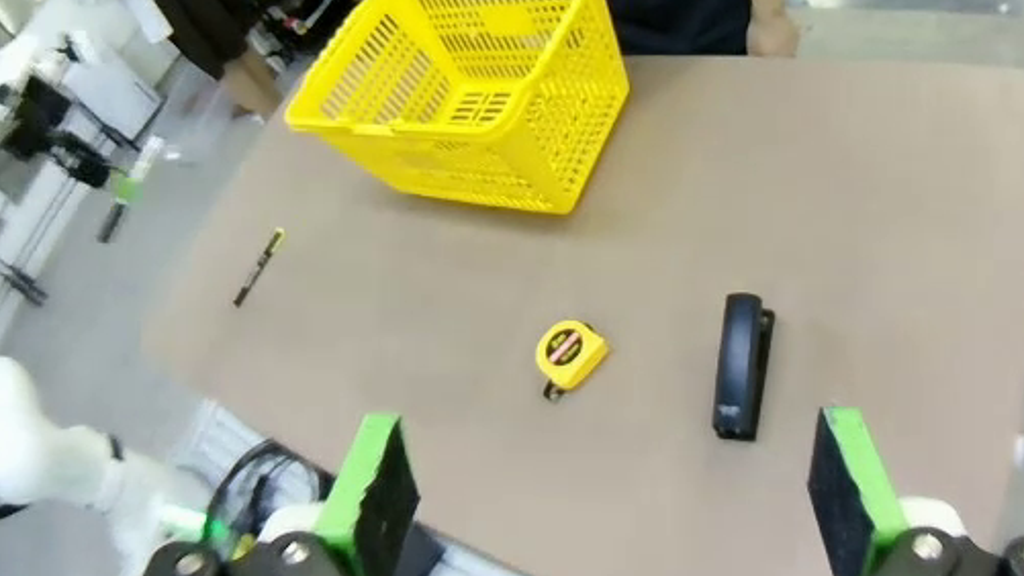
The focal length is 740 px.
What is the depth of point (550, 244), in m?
0.79
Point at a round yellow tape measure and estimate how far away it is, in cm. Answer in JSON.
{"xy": [571, 350], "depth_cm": 67.7}
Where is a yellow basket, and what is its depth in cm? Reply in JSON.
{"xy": [471, 84], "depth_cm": 99.9}
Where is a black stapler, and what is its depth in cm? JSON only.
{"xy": [749, 325], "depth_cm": 58.7}
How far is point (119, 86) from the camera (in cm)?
342.0
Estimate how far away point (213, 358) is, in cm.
91.4
